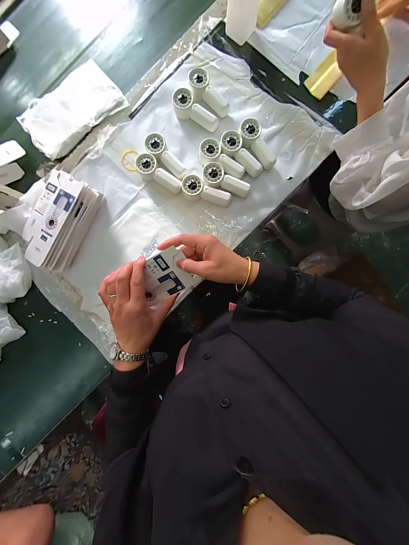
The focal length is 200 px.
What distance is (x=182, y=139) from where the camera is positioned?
462 millimetres

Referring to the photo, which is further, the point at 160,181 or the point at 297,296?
the point at 160,181

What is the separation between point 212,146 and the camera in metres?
0.430

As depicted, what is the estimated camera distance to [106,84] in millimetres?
468

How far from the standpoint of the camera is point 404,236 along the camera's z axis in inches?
43.73

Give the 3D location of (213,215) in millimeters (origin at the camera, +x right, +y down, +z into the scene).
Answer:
(20, -132, 455)

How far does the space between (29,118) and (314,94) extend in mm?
670

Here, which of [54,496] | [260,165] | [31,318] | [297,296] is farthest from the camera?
[54,496]

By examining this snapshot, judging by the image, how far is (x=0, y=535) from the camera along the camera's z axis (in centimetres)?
41.7

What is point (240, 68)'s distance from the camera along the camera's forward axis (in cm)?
46.1

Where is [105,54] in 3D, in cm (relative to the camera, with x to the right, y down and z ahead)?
(-24.9, -54.6, 49.4)

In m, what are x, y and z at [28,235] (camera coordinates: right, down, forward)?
(-0.367, -0.077, 0.412)

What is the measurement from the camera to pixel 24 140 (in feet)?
1.572

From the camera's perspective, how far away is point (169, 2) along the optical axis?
0.492m

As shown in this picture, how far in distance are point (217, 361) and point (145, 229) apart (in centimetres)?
33.0

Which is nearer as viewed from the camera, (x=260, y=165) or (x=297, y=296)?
(x=297, y=296)

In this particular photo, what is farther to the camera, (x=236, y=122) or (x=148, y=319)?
(x=236, y=122)

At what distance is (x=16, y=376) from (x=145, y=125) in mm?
677

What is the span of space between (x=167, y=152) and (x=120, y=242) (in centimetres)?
22.6

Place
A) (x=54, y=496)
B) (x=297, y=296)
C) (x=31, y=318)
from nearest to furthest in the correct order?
(x=297, y=296), (x=31, y=318), (x=54, y=496)

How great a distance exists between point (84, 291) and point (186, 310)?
0.769 m

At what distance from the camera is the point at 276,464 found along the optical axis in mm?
149

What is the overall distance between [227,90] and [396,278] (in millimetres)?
1340
